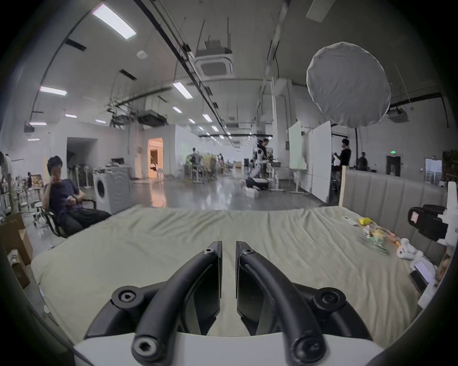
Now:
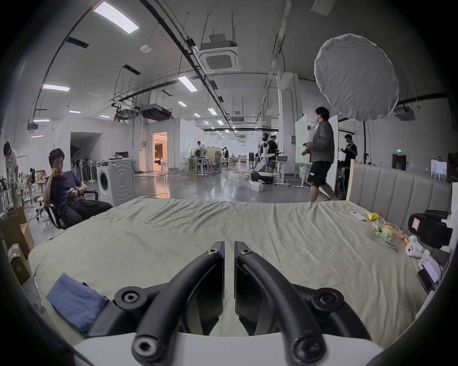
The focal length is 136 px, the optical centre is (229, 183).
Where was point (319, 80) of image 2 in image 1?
[311, 89]
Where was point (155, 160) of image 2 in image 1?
[150, 167]
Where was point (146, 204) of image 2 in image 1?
[144, 214]
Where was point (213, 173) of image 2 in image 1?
[208, 179]
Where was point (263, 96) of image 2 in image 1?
[258, 102]
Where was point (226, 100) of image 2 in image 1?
[221, 106]
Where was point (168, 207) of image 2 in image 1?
[166, 217]
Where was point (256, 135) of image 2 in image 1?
[250, 140]
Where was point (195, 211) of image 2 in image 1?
[192, 220]
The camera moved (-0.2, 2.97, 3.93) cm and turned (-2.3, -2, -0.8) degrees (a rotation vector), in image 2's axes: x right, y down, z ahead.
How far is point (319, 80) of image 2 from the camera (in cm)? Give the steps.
Match in image 1: (311, 89)
Lens distortion: too large to triangulate
Depth ≈ 81.5 cm
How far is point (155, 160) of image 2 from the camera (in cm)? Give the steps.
Match in image 1: (150, 167)
Lens distortion: too large to triangulate
Depth ≈ 689.5 cm
